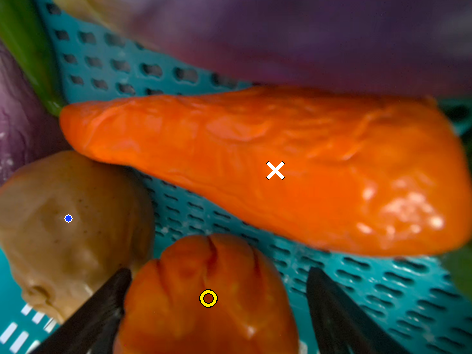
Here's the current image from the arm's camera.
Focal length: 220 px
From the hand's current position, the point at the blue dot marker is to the left.
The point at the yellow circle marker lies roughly 1 in from the fingertips.
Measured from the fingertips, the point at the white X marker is 3 in away.
